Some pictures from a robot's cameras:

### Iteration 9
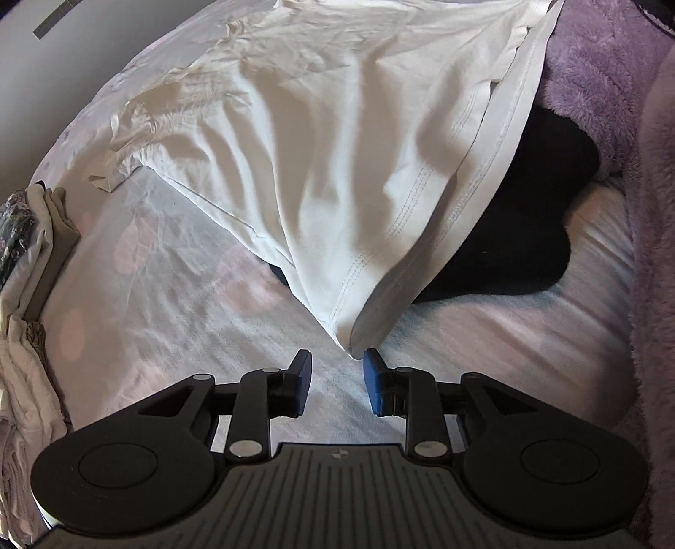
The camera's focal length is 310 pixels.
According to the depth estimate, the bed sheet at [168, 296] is 25.6 cm from the camera.
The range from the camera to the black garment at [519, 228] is 17.3 cm.
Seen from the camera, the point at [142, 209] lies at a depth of 32.1 cm.

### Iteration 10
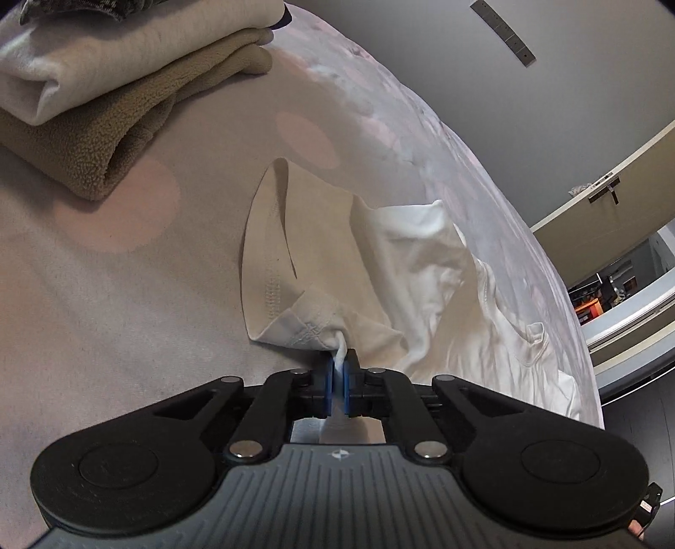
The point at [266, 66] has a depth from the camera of 25.8 cm.
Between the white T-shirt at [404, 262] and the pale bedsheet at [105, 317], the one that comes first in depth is the pale bedsheet.

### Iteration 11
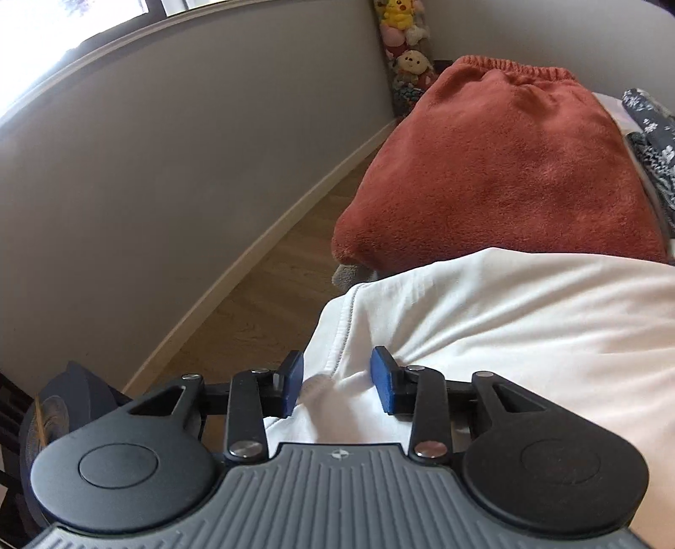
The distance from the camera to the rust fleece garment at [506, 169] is 16.6 cm.
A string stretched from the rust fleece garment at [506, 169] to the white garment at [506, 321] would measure 9.7 cm.
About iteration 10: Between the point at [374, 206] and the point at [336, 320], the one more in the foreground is the point at [336, 320].
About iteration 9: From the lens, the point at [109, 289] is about 28.9 cm away.
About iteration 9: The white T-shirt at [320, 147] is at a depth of 26.1 cm.
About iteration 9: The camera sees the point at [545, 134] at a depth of 17.7 cm.
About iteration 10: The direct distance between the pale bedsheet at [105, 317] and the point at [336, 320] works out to 10.2 cm.
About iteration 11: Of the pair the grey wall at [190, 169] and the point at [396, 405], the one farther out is the grey wall at [190, 169].
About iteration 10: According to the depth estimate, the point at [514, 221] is 79.4 cm from the camera.
